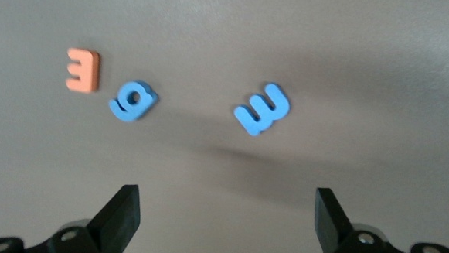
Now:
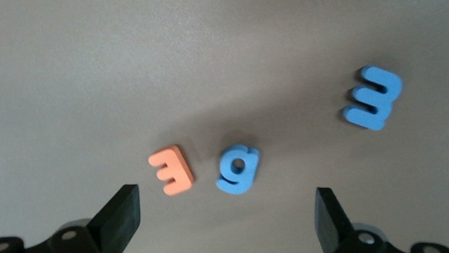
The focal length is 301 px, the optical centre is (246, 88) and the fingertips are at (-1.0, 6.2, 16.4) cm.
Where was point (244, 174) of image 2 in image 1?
[135, 107]
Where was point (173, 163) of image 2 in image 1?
[86, 65]
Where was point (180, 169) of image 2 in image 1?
[89, 74]
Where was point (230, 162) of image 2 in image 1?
[130, 91]
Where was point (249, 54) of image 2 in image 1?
[192, 18]
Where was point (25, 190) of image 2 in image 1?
out of view
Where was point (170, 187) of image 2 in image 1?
[72, 83]
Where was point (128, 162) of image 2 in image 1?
[53, 43]
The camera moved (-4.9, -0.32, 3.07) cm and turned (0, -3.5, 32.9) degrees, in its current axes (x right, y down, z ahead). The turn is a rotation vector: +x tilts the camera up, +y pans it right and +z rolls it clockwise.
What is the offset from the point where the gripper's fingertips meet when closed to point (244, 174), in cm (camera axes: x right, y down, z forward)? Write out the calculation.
In image 1: (135, 107)
Lens distortion: small
Corrected for the turn = (135, 107) rotated by (0, 3.5, -32.9) degrees = (182, 158)
Disparity in x = 182 - 244 = -62 px
Pixels from centre = 182 - 246 = -64 px
Depth = (focal length * move right - pixels from centre * move ahead) / disparity = (301 * (-4.9) - (-64) * 3.07) / (-62) = (-1474.9 - (-196.48)) / (-62) = -1278.42 / (-62) = 20.6 cm
Right of the camera = (x - centre x) * depth / focal length = (244 - 246) * 20.6 / 301 = -0.1 cm
Down from the camera = (y - centre y) * depth / focal length = (174 - 88) * 20.6 / 301 = 5.9 cm
Offset = (right, down, depth) - fingertips = (-0.1, 5.9, 20.6) - (-1.0, 6.2, 16.4) = (0.9, -0.3, 4.2) cm
Would the fingertips close on that exact spot? no
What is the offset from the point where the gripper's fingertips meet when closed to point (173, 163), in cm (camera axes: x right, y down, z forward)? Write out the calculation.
In image 1: (86, 65)
Lens distortion: small
Corrected for the turn = (86, 65) rotated by (0, 3.5, -32.9) degrees = (121, 149)
Disparity in x = 121 - 173 = -52 px
Pixels from centre = 121 - 246 = -125 px
Depth = (focal length * move right - pixels from centre * move ahead) / disparity = (301 * (-4.9) - (-125) * 3.07) / (-52) = (-1474.9 - (-383.75)) / (-52) = -1091.15 / (-52) = 21.0 cm
Right of the camera = (x - centre x) * depth / focal length = (173 - 246) * 21.0 / 301 = -5.1 cm
Down from the camera = (y - centre y) * depth / focal length = (163 - 88) * 21.0 / 301 = 5.2 cm
Offset = (right, down, depth) - fingertips = (-5.1, 5.2, 21.0) - (-1.0, 6.2, 16.4) = (-4.1, -1.0, 4.6) cm
Would the fingertips close on that exact spot? no
